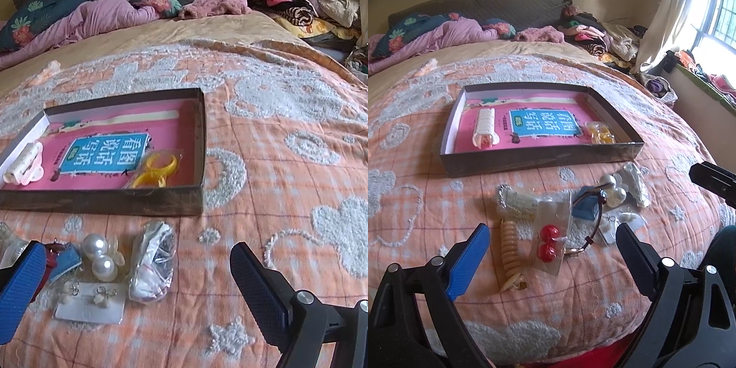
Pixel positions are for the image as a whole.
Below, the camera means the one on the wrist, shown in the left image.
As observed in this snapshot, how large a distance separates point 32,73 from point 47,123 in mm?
706

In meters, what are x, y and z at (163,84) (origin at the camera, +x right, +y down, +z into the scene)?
(-0.039, -0.211, 0.500)

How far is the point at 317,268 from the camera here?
192mm

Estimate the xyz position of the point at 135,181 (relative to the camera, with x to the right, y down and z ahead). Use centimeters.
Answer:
(-5.3, -0.2, 26.9)

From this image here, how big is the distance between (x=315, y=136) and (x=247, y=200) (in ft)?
0.525

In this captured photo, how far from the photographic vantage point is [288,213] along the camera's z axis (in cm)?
23.4

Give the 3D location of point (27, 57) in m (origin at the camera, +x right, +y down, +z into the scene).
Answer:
(-0.974, -0.831, 1.216)

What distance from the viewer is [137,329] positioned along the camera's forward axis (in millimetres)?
177

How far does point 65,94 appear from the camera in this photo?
0.542 metres

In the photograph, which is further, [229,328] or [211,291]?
[211,291]

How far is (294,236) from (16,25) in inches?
67.99

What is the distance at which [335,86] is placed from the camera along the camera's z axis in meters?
0.417

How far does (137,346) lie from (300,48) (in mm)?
747

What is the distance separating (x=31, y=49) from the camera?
1.200 meters

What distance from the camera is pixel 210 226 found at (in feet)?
0.781

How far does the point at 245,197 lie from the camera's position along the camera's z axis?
0.254 meters

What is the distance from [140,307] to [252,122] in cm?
28.4

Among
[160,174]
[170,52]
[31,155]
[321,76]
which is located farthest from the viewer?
[170,52]

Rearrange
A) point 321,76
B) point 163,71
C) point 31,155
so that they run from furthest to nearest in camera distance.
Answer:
point 163,71 > point 321,76 > point 31,155

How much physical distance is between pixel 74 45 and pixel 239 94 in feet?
3.996

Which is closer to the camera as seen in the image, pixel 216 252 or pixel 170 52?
pixel 216 252

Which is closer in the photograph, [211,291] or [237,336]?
[237,336]

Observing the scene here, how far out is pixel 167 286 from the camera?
0.638 feet
